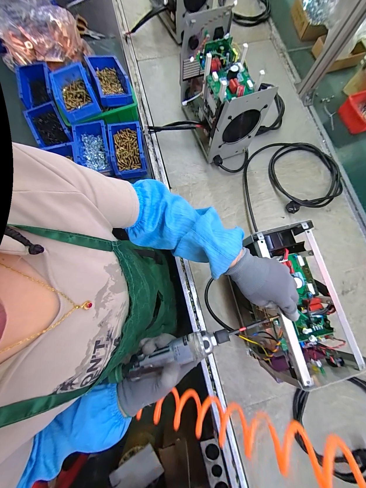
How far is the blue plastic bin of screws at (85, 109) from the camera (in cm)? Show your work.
Endpoints: (62, 67), (83, 120)
True size ≈ 17.7 cm
Size in the image = √((83 - 62)² + (120 - 67)²) = 57 px
Focal length ≈ 180 px
Distance from the camera = focal length · true size / size in the image = 180 · 17.7 / 57 = 55.9 cm
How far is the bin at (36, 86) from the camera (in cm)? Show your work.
Endpoints: (31, 64), (37, 106)
True size ≈ 14.6 cm
Size in the image = √((37 - 31)² + (106 - 64)²) = 42 px
Distance from the camera = focal length · true size / size in the image = 180 · 14.6 / 42 = 62.6 cm
